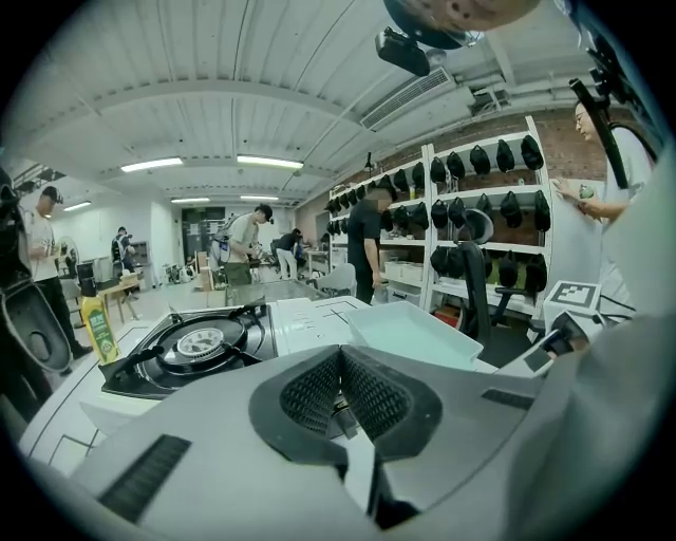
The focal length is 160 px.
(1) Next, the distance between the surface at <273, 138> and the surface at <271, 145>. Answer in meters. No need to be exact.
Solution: 0.2 m
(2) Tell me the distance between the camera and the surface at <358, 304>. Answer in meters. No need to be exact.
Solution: 0.5 m
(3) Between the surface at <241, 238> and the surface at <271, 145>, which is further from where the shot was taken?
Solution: the surface at <271, 145>
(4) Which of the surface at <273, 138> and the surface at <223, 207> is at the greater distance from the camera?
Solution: the surface at <223, 207>
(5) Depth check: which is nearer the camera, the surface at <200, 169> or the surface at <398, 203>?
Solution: the surface at <398, 203>
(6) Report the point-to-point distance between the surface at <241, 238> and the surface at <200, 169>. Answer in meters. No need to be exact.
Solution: 3.1 m
